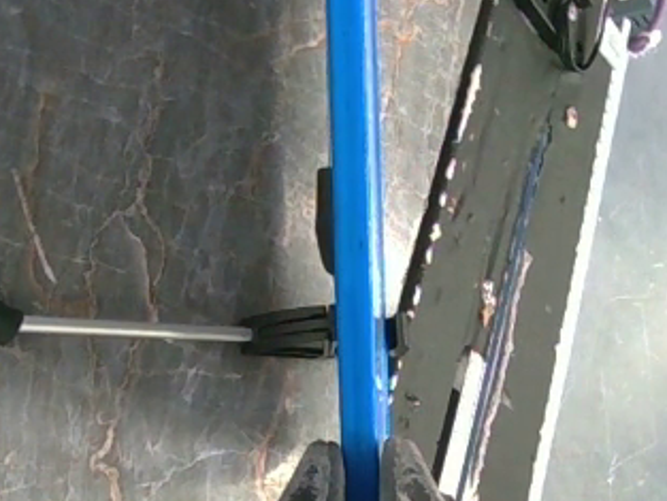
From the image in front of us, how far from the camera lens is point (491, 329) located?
443 millimetres

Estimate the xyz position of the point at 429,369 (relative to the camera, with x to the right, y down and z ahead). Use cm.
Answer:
(4.3, 5.3, 40.5)

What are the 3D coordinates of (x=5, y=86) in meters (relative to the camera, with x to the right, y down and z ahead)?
(-0.095, -0.047, 0.278)

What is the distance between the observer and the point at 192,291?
1.038 feet

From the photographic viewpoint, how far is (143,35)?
0.32 metres

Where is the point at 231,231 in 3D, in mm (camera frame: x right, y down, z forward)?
(-36, -6, 333)

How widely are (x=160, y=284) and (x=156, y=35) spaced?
84 millimetres

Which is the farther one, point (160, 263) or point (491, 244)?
point (491, 244)

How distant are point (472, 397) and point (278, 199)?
14.3cm

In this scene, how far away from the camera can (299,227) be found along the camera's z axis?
356 mm

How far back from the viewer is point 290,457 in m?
0.34

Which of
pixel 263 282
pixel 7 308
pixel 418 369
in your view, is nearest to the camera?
pixel 7 308

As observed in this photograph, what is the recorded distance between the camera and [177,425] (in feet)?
1.00

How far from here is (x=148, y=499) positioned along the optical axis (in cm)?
29.3

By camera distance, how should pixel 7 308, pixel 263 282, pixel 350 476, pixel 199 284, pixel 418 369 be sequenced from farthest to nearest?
pixel 418 369, pixel 263 282, pixel 199 284, pixel 7 308, pixel 350 476

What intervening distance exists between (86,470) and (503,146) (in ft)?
0.90

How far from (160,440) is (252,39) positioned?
15.1 cm

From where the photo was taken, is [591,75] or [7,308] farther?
[591,75]

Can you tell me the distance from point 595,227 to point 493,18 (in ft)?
0.45

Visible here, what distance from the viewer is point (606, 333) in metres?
0.53

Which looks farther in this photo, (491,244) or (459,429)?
(491,244)

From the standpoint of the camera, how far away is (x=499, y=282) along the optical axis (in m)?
0.45

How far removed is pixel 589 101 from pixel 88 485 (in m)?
0.38
